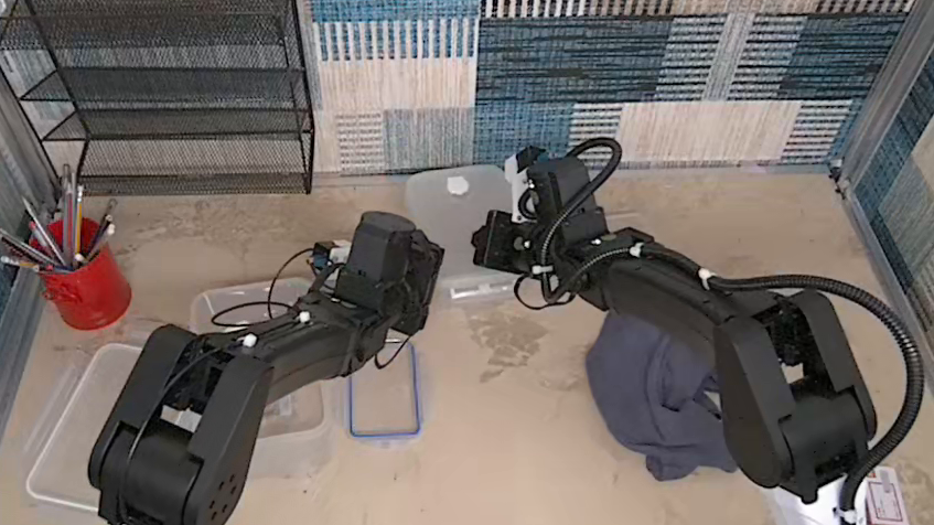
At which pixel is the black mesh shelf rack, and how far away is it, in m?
(160, 60), 1.104 m
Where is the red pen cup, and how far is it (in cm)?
(88, 284), 101.2 cm
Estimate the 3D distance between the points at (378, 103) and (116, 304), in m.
0.443
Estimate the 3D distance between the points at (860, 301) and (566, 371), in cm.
49.6
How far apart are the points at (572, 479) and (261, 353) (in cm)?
46.5
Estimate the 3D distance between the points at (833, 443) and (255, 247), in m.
0.791
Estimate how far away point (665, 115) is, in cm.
120.2
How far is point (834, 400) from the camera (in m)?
0.609
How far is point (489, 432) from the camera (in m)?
0.980
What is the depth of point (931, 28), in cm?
104.4
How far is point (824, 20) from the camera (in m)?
1.076
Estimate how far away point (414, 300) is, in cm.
89.8
